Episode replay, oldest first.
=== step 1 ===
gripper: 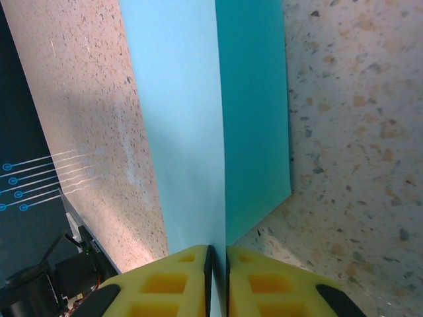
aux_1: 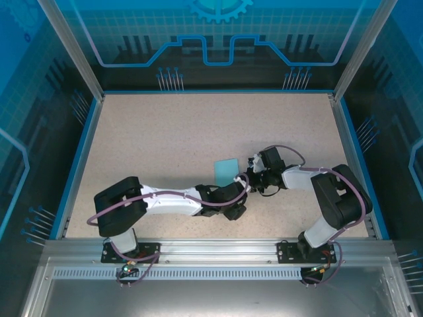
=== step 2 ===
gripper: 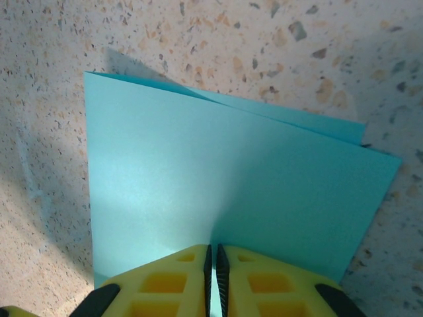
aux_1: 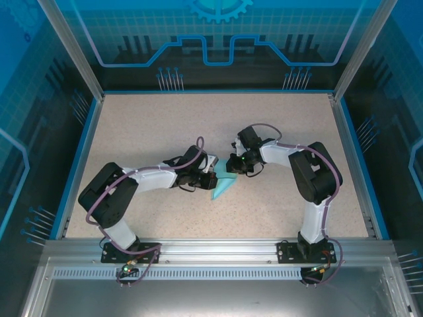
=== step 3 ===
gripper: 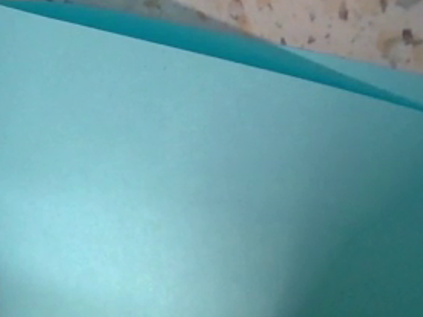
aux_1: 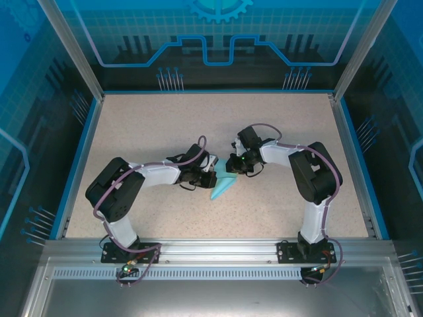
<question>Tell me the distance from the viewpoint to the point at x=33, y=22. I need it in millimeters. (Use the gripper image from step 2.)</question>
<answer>Judging by eye, the point at x=33, y=22 is 119 millimeters from the camera.</answer>
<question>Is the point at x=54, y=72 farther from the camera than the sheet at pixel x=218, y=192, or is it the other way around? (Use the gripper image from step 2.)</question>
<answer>As for the point at x=54, y=72 and the sheet at pixel x=218, y=192, the farther away is the point at x=54, y=72.</answer>
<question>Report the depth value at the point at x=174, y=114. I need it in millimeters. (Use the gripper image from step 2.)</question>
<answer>The distance from the camera to the point at x=174, y=114 is 84 millimeters.</answer>
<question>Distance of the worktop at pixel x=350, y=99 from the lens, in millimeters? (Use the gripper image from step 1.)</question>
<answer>The distance from the camera to the worktop at pixel x=350, y=99 is 65 millimeters.</answer>
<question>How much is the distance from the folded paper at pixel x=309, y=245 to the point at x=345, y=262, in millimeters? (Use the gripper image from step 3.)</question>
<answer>The folded paper at pixel x=309, y=245 and the point at x=345, y=262 are 6 millimeters apart.</answer>
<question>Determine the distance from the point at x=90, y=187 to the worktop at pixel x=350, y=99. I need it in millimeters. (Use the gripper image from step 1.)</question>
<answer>The worktop at pixel x=350, y=99 lies at a distance from the point at x=90, y=187 of about 354 millimeters.</answer>
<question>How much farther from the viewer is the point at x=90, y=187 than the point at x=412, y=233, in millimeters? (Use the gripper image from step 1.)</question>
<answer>The depth gap between the point at x=412, y=233 and the farther point at x=90, y=187 is 288 millimeters.</answer>
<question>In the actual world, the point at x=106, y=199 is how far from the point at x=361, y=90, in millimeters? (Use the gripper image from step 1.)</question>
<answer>The distance from the point at x=106, y=199 to the point at x=361, y=90 is 296 millimeters.</answer>
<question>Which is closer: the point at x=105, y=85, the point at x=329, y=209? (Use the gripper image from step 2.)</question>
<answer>Out of the point at x=105, y=85 and the point at x=329, y=209, closest to the camera is the point at x=329, y=209.</answer>
